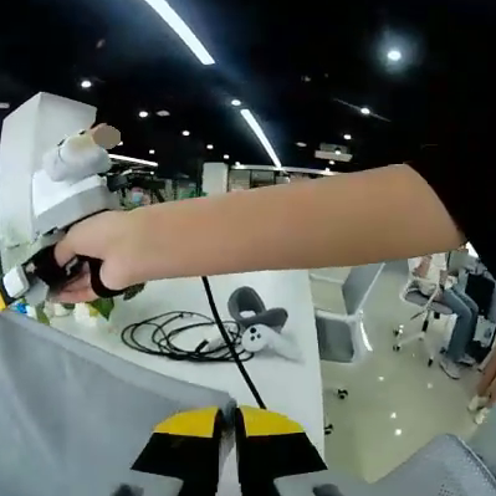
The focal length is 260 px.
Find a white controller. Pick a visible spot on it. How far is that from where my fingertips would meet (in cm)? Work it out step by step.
Where the fingertips would meet: pixel (235, 390), depth ≈ 12.4 cm
White controller: pixel (257, 338), depth ≈ 55.7 cm
Forward = object depth - fingertip depth = 55.7 - 12.4 = 43.3 cm
Right of the fingertips ≈ 4.0 cm
Down from the fingertips ≈ 5.7 cm
Total distance = sqrt(forward^2 + right^2 + down^2) = sqrt(43.3^2 + 4.0^2 + 5.7^2) = 43.9 cm
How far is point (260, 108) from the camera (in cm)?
356.2
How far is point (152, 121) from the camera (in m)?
3.70
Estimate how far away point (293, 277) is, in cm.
119.6
